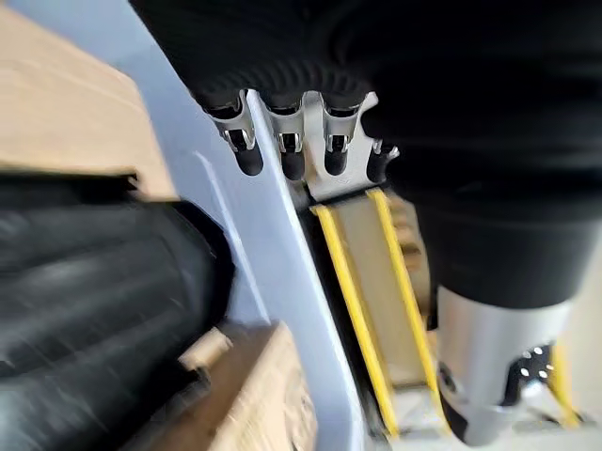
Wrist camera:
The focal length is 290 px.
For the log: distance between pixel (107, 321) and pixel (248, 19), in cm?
The distance separating pixel (107, 321) and pixel (248, 19) is roughly 18.8 centimetres.
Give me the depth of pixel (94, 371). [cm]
The depth of pixel (94, 371) is 16.5 centimetres.
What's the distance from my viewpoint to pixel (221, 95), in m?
The z-distance from the camera to pixel (221, 95) is 0.097 metres.
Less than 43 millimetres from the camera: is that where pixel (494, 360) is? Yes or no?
no
